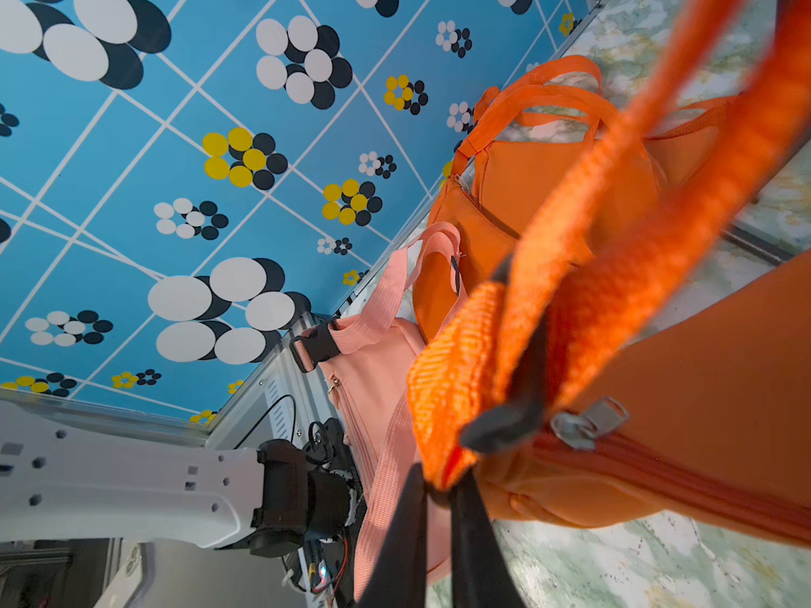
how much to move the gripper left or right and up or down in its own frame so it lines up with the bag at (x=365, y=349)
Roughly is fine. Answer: Left 0.08 meters, down 0.19 meters
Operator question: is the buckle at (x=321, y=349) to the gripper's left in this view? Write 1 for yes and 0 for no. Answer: 1
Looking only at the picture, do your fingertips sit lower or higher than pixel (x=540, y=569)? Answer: Higher
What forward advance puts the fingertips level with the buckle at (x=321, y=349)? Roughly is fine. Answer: 0.28 meters
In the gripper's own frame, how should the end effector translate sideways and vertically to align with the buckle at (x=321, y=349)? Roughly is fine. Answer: Left 0.13 meters, down 0.17 meters
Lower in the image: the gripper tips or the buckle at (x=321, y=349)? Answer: The gripper tips
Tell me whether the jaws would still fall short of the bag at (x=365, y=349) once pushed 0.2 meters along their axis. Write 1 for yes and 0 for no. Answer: 1
